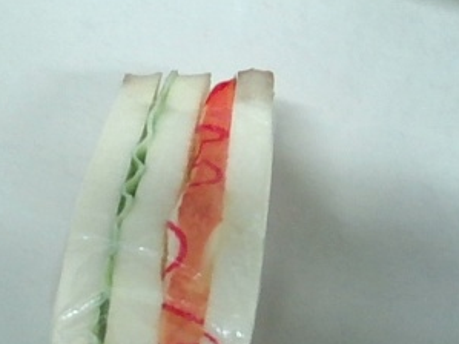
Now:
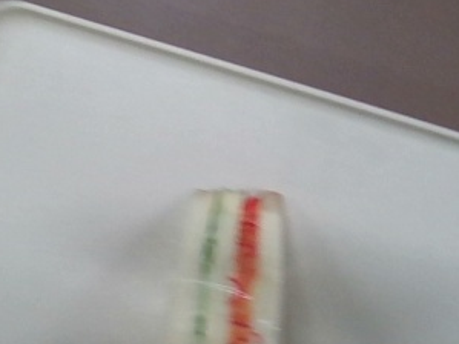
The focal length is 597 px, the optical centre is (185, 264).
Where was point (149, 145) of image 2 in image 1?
[131, 61]
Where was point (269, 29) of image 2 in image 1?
out of view
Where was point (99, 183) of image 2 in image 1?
[60, 124]
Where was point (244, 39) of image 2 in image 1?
out of view
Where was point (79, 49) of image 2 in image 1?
out of view
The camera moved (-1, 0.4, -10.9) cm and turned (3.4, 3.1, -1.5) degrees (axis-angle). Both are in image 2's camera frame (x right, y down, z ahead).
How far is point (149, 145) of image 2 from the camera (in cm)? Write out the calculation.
Match in image 1: (131, 61)
Lens distortion: small
With the camera's turn undone = (131, 61) rotated by (-3.4, -3.1, 1.5) degrees = (104, 97)
Parallax in y = 97 − 145 = -48 px
Pixels from centre = 97 − 264 = -167 px
Depth = (focal length × move down − pixels from centre × move ahead) ÷ parallax = (597 × 0.4 − (-167) × (-10.9)) ÷ (-48) = (238.8 − 1820.3) ÷ (-48) = -1581.5 ÷ (-48) = 32.9 cm
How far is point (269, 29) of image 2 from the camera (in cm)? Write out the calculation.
Match in image 1: out of view, so can't triangulate
Depth by eye ≈ 30.6 cm
